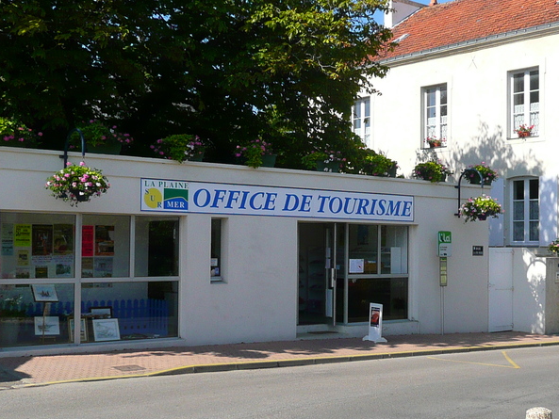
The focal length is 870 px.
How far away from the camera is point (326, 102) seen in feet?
69.3

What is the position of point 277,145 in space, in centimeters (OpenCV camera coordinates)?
(-3, -151, 2044)

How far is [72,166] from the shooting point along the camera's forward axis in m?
14.5

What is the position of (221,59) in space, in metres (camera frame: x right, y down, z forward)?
(-1.23, -3.25, 18.94)

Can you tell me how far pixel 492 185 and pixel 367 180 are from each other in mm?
7932

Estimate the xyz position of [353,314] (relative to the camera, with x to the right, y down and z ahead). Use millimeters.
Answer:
(1631, 2313, 19069)

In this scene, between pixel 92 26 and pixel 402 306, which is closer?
pixel 92 26

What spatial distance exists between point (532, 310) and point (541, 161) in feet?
16.9

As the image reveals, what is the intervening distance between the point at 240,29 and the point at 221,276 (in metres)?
5.32

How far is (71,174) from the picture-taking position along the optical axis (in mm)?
14223

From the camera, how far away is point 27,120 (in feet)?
55.1

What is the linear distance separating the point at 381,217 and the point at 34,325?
304 inches

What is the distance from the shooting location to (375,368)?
14.4 m

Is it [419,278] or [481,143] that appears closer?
[419,278]

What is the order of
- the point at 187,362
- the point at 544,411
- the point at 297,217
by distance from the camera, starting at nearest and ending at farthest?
the point at 544,411 < the point at 187,362 < the point at 297,217

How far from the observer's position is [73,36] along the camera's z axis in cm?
1652

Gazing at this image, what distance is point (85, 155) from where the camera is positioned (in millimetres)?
14931

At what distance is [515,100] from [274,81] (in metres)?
8.98

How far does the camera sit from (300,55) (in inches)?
712

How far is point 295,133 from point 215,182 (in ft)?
16.4

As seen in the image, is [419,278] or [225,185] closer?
[225,185]

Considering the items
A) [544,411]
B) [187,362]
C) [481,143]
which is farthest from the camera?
[481,143]

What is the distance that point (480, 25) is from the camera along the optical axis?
27.1m
